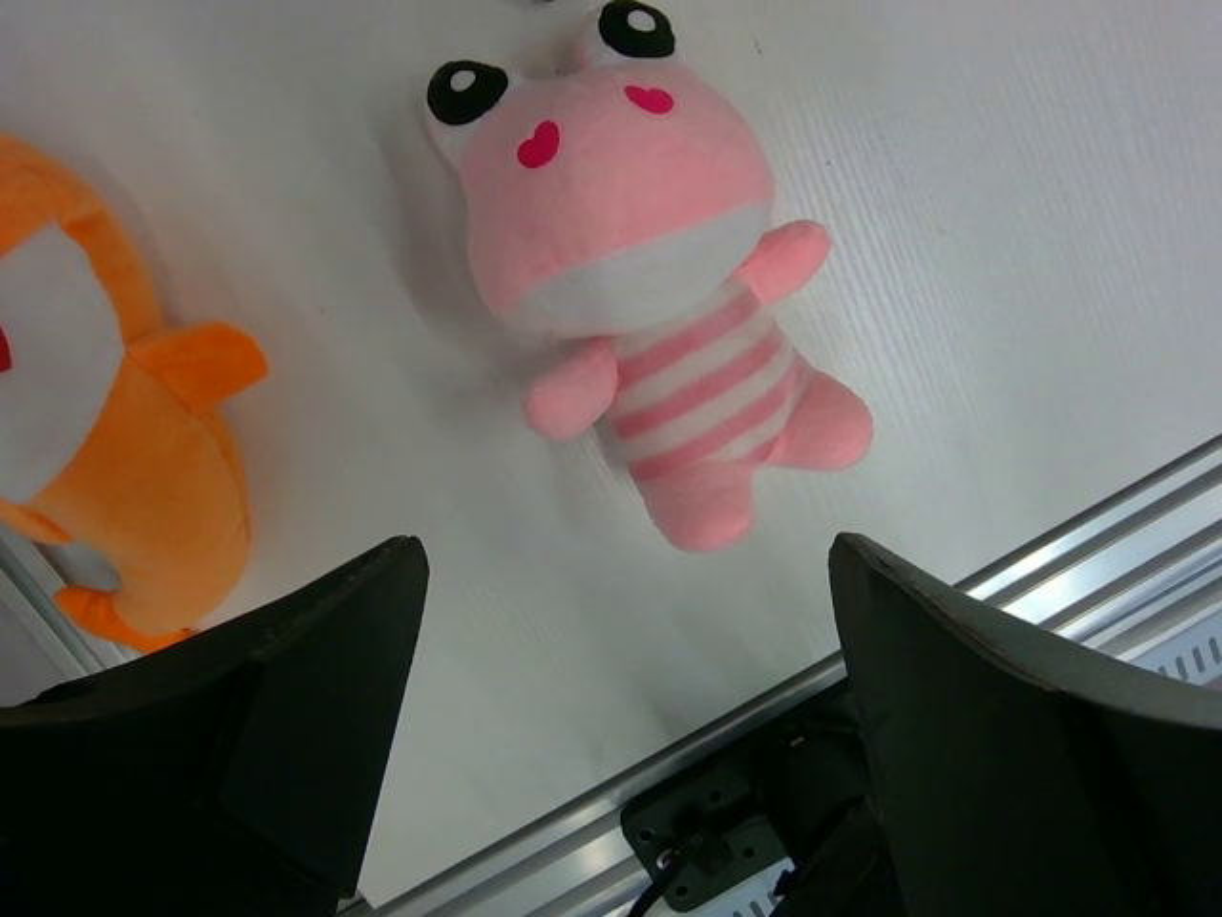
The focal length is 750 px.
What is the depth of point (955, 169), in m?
0.336
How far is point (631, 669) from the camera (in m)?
0.365
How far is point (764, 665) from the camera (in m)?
0.376
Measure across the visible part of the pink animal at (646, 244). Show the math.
Actual span ≈ 17.0 cm
Endpoints: (580, 66), (752, 526)
Span in pixels = √((752 - 580)² + (526 - 66)²) = 491 px
